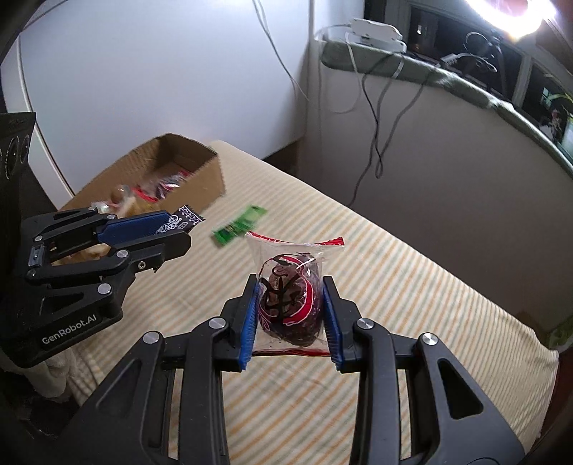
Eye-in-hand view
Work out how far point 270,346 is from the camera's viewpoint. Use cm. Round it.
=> 9
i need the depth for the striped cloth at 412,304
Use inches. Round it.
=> 8
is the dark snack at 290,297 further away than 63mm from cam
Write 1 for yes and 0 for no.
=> 1
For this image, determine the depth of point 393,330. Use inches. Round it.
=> 7
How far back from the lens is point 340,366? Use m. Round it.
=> 0.06
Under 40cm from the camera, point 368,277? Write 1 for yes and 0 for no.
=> 1
